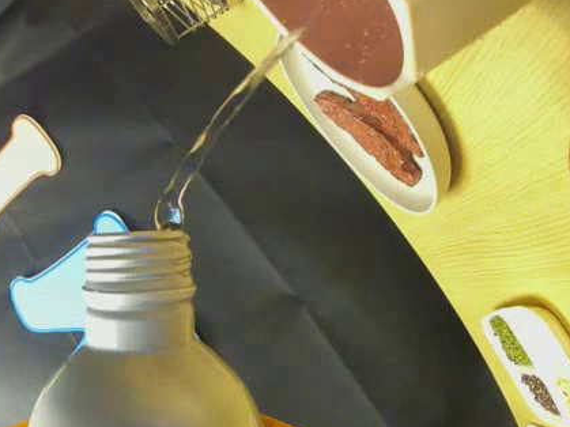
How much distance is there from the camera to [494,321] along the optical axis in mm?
327

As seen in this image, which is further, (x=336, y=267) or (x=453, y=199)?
(x=336, y=267)

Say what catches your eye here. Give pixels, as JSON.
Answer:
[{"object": "light wooden table", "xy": [531, 143]}]

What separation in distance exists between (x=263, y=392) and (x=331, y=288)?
0.650 ft

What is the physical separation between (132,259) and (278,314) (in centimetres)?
54.9

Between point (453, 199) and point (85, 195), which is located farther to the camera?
point (85, 195)

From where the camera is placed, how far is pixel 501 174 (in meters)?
0.231

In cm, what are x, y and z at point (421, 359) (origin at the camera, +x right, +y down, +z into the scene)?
(20.3, 22.3, 57.8)

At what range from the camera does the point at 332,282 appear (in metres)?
0.618

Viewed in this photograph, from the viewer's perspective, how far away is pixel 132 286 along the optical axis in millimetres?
95

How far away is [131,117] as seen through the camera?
0.723 m

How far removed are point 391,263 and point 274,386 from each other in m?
0.259

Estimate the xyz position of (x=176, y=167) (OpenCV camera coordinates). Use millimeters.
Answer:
(-170, -84, 690)

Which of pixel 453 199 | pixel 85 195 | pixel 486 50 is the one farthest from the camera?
pixel 85 195

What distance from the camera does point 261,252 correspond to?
64.3cm

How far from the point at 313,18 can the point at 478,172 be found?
0.594ft

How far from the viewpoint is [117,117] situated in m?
0.729

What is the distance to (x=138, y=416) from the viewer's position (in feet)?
0.272
